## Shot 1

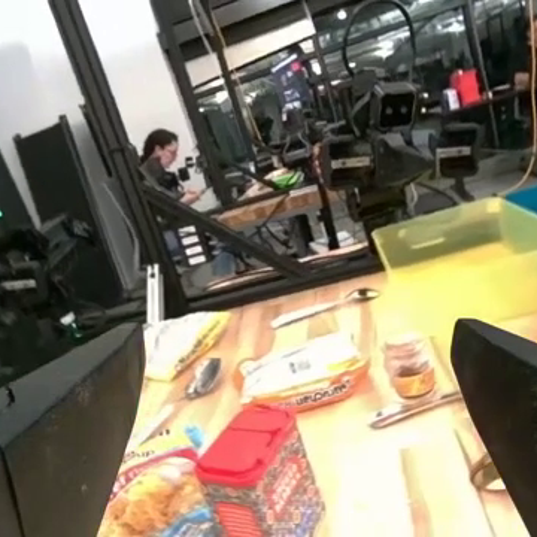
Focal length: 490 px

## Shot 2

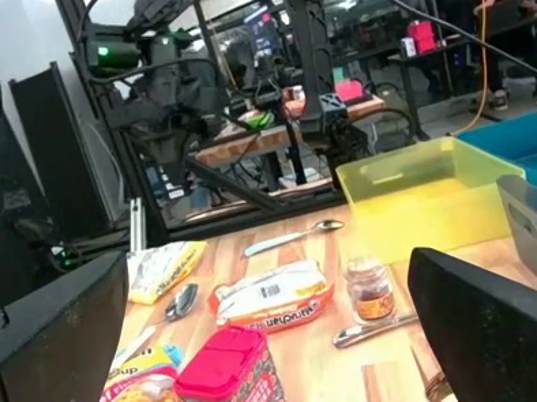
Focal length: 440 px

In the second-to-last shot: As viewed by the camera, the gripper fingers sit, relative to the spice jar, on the left.
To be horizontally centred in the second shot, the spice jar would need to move left.
